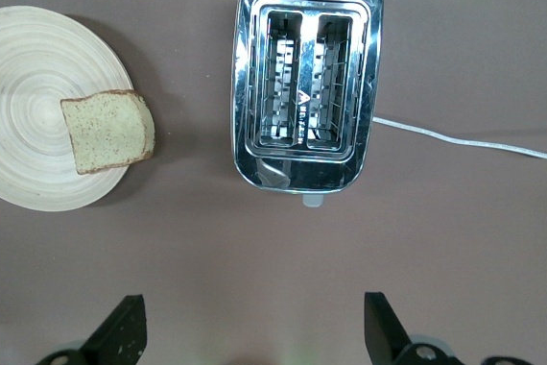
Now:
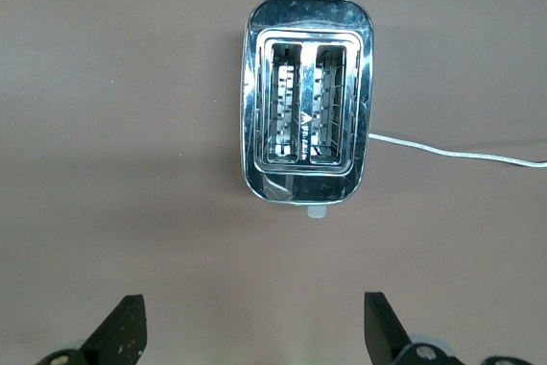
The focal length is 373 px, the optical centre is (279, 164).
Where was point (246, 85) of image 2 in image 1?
[238, 58]
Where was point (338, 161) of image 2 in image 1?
[337, 147]
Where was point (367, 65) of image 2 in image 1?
[374, 40]
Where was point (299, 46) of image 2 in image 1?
[299, 16]
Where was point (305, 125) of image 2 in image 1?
[303, 105]
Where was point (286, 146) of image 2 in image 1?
[282, 128]
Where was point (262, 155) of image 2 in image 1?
[254, 137]
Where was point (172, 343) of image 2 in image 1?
[158, 329]
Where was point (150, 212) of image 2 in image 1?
[136, 194]
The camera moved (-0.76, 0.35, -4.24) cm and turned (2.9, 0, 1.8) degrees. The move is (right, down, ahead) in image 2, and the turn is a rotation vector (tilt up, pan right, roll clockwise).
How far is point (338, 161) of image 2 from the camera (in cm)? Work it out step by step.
Same point in image 1: (337, 147)
Lens distortion: small
Corrected for the turn = (337, 147) rotated by (-2.9, 0, -1.8) degrees = (337, 164)
Parallax in y = 164 - 161 = 3 px, too small to triangulate
Depth ≈ 46.1 cm
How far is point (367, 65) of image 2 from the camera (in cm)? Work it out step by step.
Same point in image 1: (374, 40)
Lens distortion: small
Corrected for the turn = (374, 40) rotated by (-2.9, 0, -1.8) degrees = (369, 58)
Parallax in y = 58 - 65 = -7 px, too small to triangulate
Depth ≈ 43.5 cm
